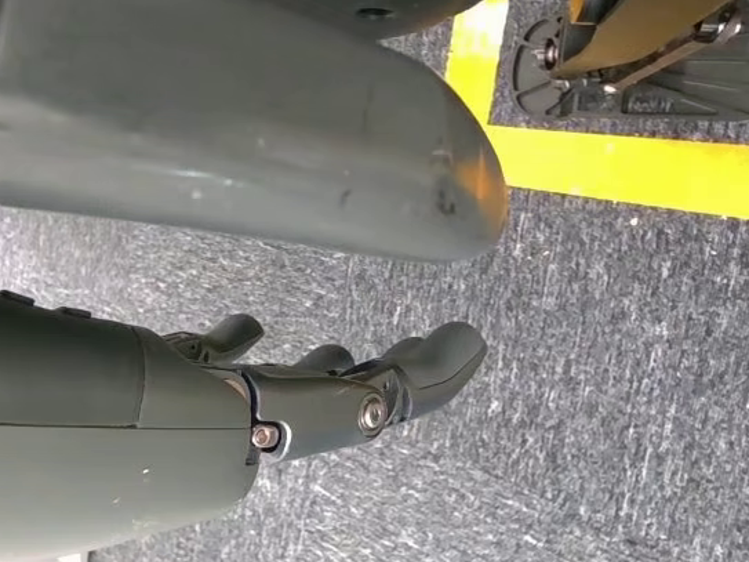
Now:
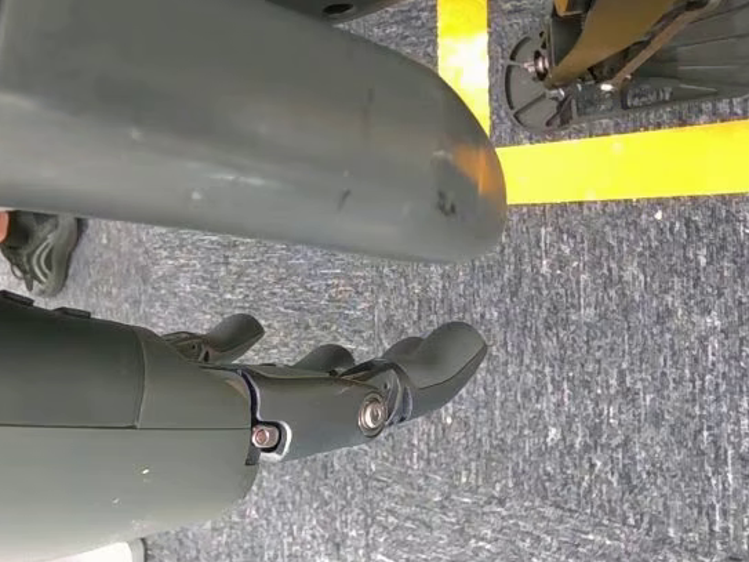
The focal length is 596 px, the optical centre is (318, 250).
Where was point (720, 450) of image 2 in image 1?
[641, 447]
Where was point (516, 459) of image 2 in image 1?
[457, 422]
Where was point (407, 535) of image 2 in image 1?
[345, 472]
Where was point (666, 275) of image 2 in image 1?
[629, 280]
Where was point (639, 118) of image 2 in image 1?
[636, 123]
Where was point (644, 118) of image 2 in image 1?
[641, 124]
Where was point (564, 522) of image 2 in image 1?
[489, 486]
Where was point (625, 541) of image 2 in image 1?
[540, 511]
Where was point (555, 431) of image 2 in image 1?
[497, 404]
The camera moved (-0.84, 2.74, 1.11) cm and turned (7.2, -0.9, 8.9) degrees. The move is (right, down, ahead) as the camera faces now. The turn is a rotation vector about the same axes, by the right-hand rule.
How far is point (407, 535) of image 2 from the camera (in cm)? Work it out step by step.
Match in image 1: (345, 472)
Lens distortion: small
Corrected for the turn = (345, 472) rotated by (-7.2, 0.9, -8.9) degrees = (398, 554)
Parallax in y = 554 - 535 = 19 px
Pixels from centre = 554 - 250 = 304 px
Depth = (focal length · move down - pixels from centre · move ahead) / parallax = (596 · 2.74 - 304 · 1.11) / 19 = (1633.04 - 337.44) / 19 = 1295.6 / 19 = 68.2 cm
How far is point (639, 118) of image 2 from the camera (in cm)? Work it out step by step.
Match in image 1: (636, 123)
Lens distortion: small
Corrected for the turn = (636, 123) rotated by (-7.2, 0.9, -8.9) degrees = (623, 151)
Parallax in y = 151 - 118 = 33 px
Pixels from centre = 151 - 250 = -99 px
Depth = (focal length · move down - pixels from centre · move ahead) / parallax = (596 · 2.74 - (-99) · 1.11) / 33 = (1633.04 - (-109.89)) / 33 = 1742.93 / 33 = 52.8 cm
